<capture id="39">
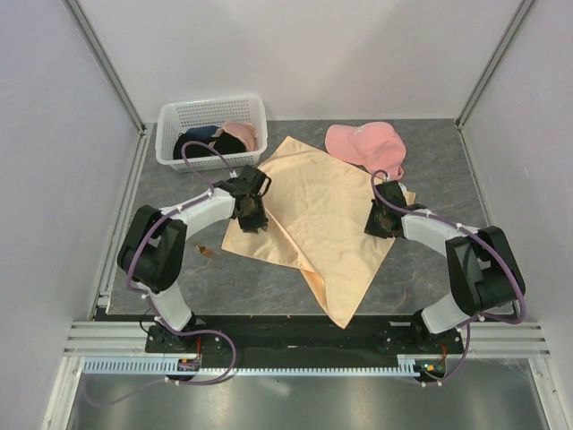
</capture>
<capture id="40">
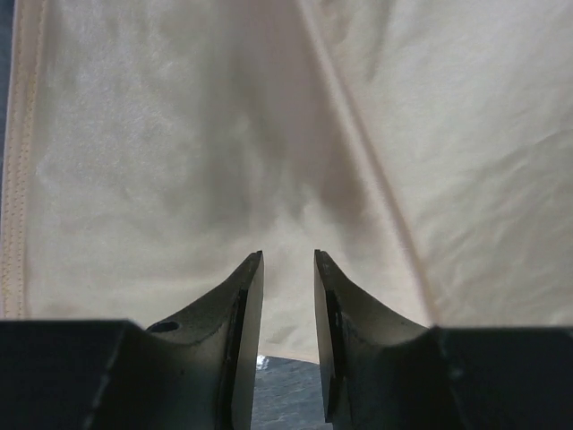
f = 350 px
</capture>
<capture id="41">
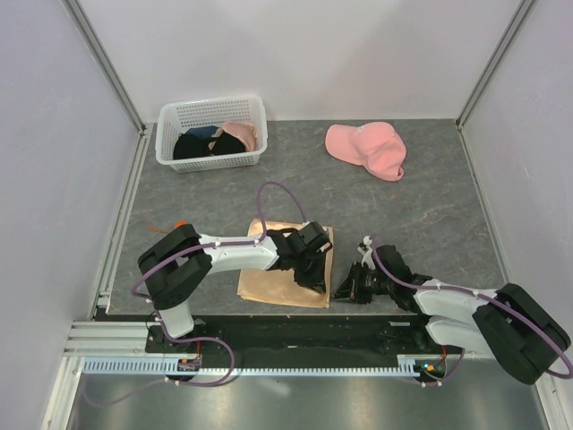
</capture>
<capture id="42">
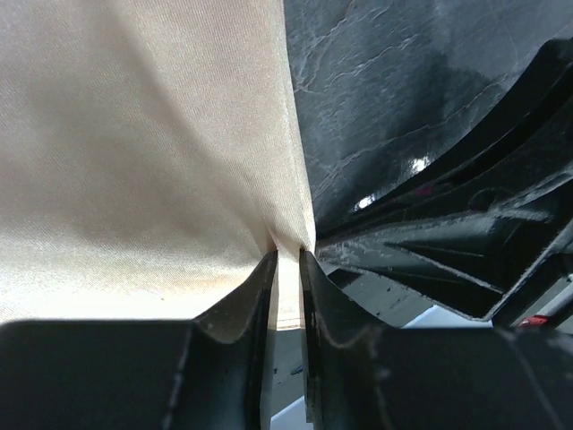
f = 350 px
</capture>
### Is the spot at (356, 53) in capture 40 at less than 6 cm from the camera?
No.

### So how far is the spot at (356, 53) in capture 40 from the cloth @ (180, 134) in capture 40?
7.4 cm.

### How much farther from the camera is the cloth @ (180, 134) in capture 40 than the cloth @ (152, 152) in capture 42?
2.6 cm.

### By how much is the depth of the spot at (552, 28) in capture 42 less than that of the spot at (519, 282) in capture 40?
6.3 cm.

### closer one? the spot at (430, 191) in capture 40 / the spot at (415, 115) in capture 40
The spot at (415, 115) in capture 40.

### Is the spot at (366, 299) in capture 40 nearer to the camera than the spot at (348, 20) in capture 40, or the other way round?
The spot at (366, 299) in capture 40.

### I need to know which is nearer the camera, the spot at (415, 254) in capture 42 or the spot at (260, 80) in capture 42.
The spot at (260, 80) in capture 42.

